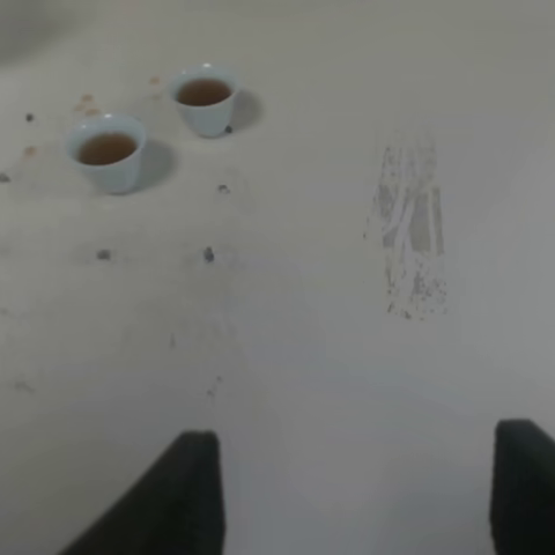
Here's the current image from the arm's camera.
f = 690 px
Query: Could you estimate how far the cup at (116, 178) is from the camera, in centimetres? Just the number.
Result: 48.8
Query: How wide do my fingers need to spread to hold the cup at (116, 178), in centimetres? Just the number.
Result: 5.2
